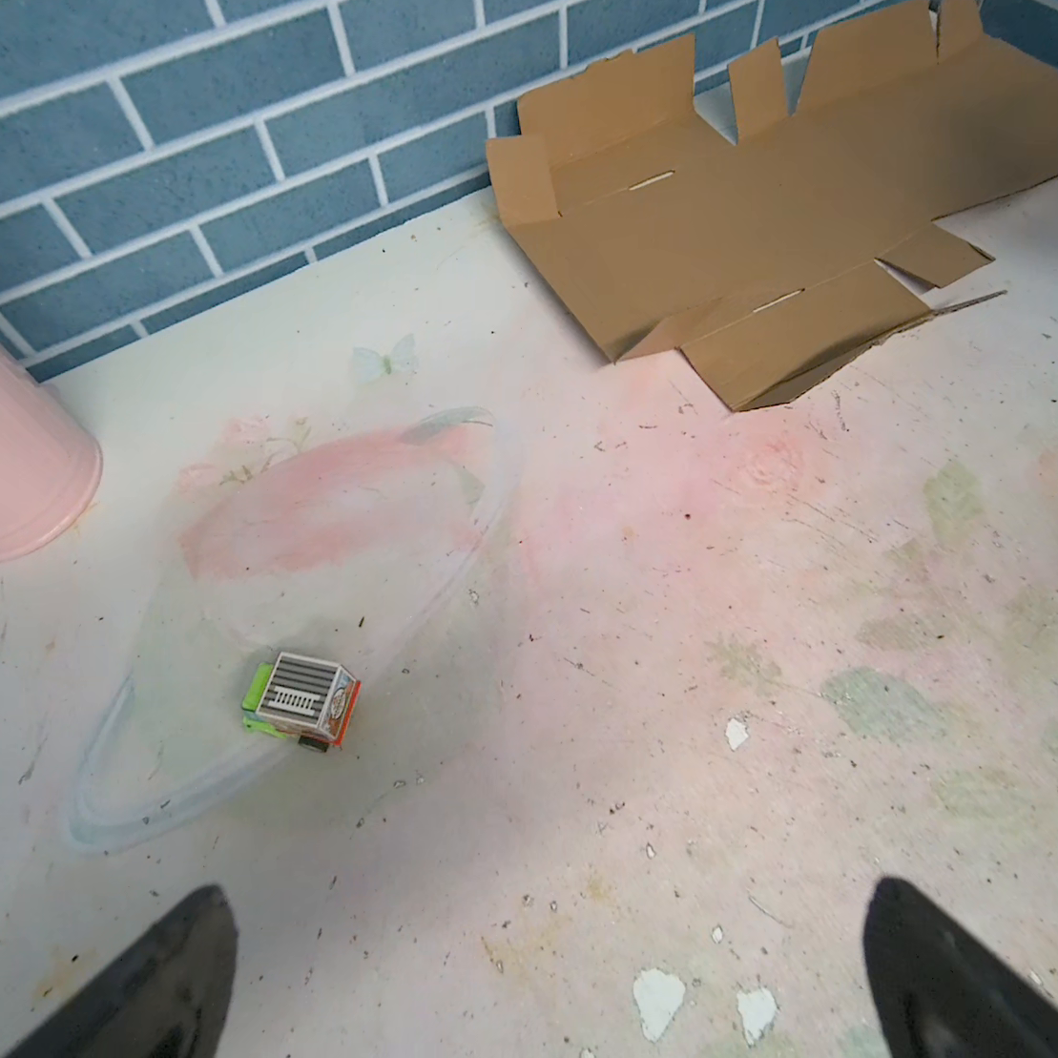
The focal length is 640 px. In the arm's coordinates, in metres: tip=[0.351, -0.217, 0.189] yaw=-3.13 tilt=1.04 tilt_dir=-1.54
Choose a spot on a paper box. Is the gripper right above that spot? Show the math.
Paper box: pixel (705, 244)
Going straight down, the gripper lands at: (555, 954)
Offset right in the picture ~ 0.114 m
Offset up in the picture ~ 0.394 m
Picture right, in the arm's axes = (cos(yaw), sin(yaw)) = (cos(-3.13), sin(-3.13)) = (-1.000, -0.012)
Picture up, in the arm's axes = (-sin(yaw), cos(yaw)) = (0.012, -1.000)
Move = offset right * picture right + offset up * picture up = 0.114 * (-1.000, -0.012) + 0.394 * (0.012, -1.000) = (-0.109, -0.395) m
New position = tip + move = (0.351, -0.217) + (-0.109, -0.395) = (0.242, -0.612) m
Length of the move = sqrt((-0.109)**2 + (-0.395)**2) = 0.410 m
Lined up (within 0.02 m)? 0.410 >= 0.02, so no
